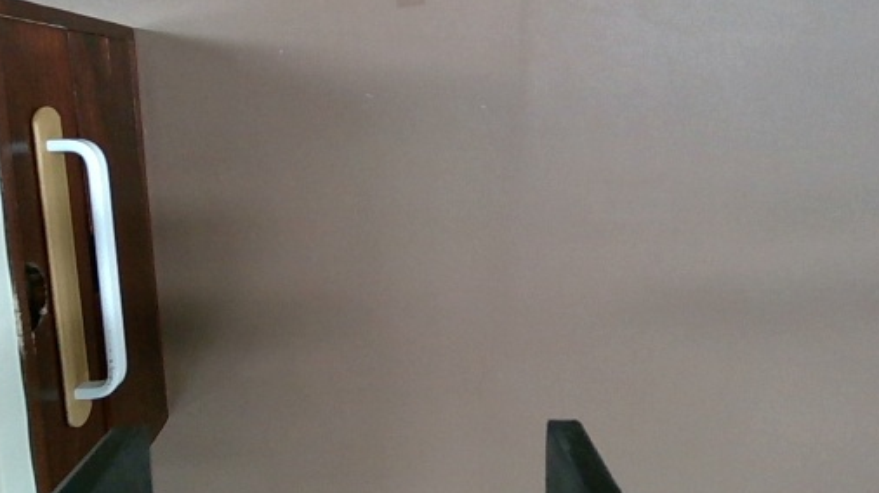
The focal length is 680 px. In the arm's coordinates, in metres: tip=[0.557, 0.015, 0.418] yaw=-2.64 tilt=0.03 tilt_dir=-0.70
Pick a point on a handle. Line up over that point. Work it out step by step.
Handle: at (89, 151)
Where the gripper would land: (381, 178)
Error right in the image ≈ -0.178 m
Error up in the image ≈ 0.039 m
Image right, in the arm's axes = (cos(yaw), sin(yaw)) = (cos(-2.64), sin(-2.64)) = (-0.877, -0.481)
Image up, in the arm's axes = (-sin(yaw), cos(yaw)) = (0.481, -0.877)
Move = error right × image right + error up × image up = -0.178 × (-0.877, -0.481) + 0.039 × (0.481, -0.877) = (0.175, 0.051) m
Target = tip + move = (0.557, 0.015) + (0.175, 0.051) = (0.732, 0.066) m
Length of the move = √(0.175² + 0.051²) = 0.182 m
Lined up to begin with (within 0.02 m)? 0.182 ≥ 0.02, so no
